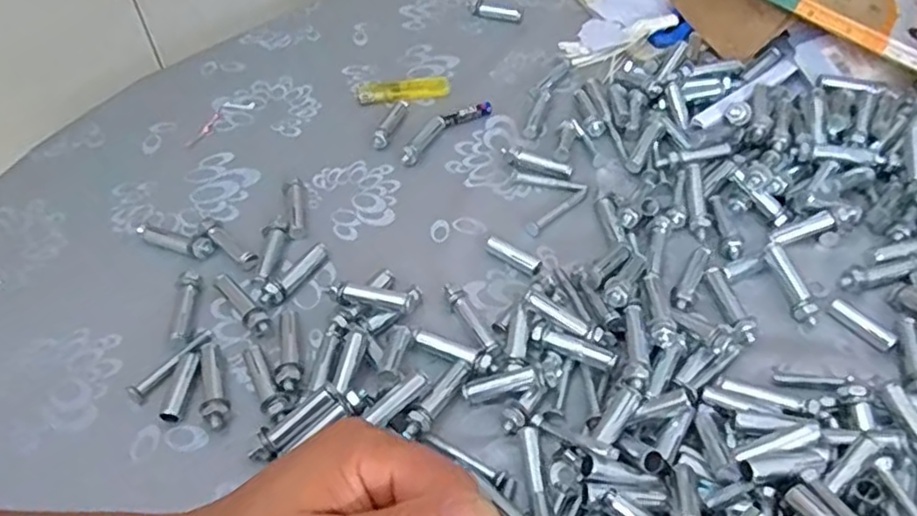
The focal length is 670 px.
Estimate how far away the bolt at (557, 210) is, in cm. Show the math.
Edge pixels: (528, 234), (587, 188)
Physical size ≈ 5.2 cm
Apparent size = √((587 − 528)² + (234 − 188)²) = 75 px
Distance from the camera = focal length × physical size ÷ apparent size = 670 × 5.2 ÷ 75 = 46.5 cm
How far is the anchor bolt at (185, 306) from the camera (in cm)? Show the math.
Edge pixels: (192, 271), (177, 341)
Physical size ≈ 4.4 cm
Apparent size = √((192 − 177)² + (341 − 271)²) = 72 px
Distance from the camera = focal length × physical size ÷ apparent size = 670 × 4.4 ÷ 72 = 40.9 cm
